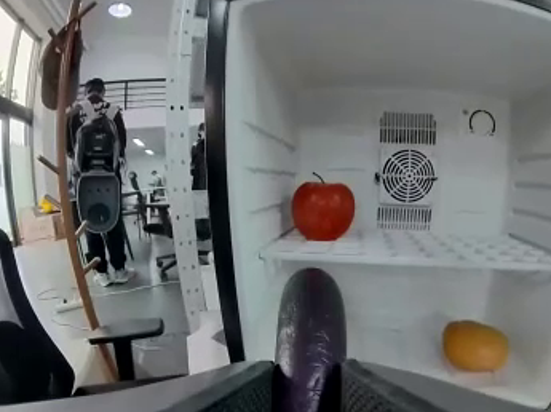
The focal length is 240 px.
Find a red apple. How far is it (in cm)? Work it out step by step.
Location: (323, 209)
Opposite edges: (293, 211), (353, 211)
Apparent size = 353 - 293 = 60 px
True size ~ 7.2 cm
Depth = focal length * true size / apparent size = 240 * 7.2 / 60 = 28.8 cm
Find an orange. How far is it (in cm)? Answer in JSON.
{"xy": [473, 345], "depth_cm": 26.1}
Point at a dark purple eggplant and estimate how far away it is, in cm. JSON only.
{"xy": [310, 345], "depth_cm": 10.9}
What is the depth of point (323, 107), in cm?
35.5
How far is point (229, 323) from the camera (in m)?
0.232
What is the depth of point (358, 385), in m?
0.088
